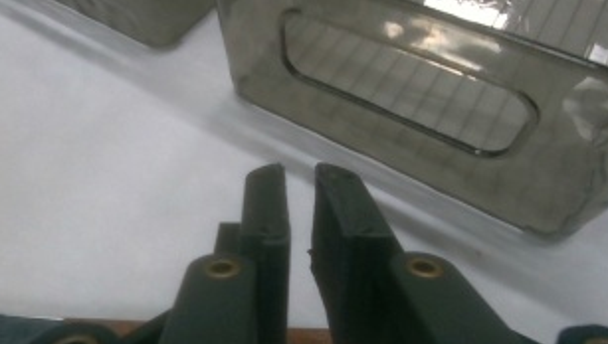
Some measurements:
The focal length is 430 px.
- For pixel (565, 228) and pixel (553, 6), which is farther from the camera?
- pixel (553, 6)
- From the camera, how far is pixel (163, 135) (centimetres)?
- 19.1 centimetres
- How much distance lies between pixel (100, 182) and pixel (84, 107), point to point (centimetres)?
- 4.6 centimetres
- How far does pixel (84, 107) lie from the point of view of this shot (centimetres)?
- 20.0 centimetres
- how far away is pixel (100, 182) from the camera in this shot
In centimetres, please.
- 17.8 centimetres
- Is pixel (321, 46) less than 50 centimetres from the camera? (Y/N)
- Y
